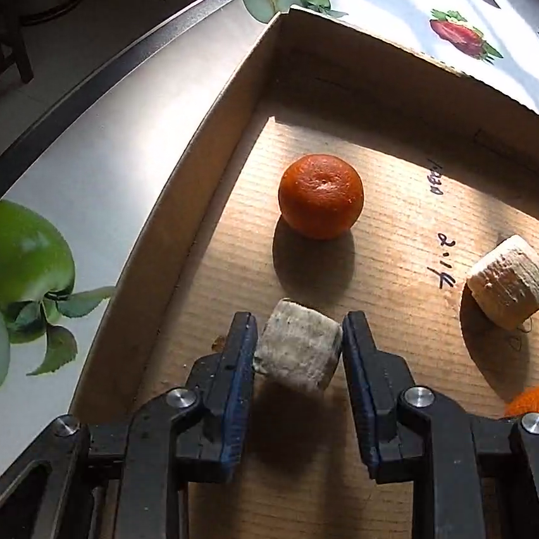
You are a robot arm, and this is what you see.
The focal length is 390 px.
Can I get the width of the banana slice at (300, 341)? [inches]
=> 1.0in
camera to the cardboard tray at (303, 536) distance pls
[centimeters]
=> Around 9.9cm.
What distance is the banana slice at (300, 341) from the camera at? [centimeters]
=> Close to 11.1cm.
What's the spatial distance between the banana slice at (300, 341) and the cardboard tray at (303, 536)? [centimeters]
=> Straight line: 7.1cm.
